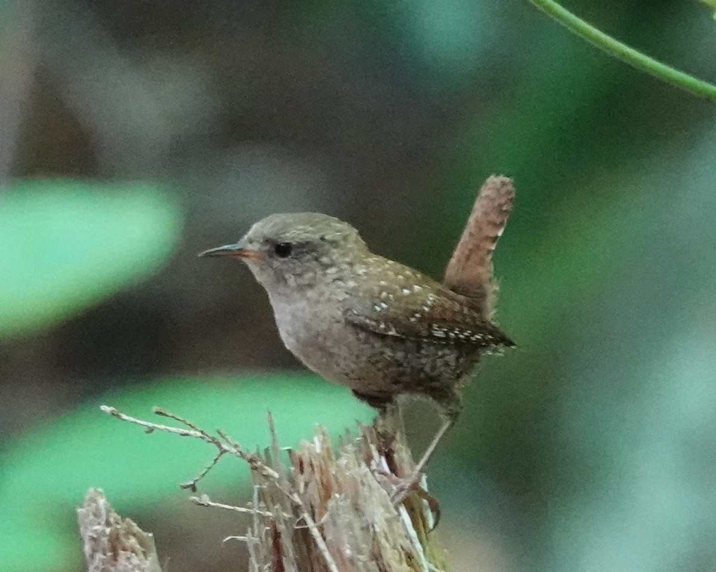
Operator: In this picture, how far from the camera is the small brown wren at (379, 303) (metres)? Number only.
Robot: 0.296
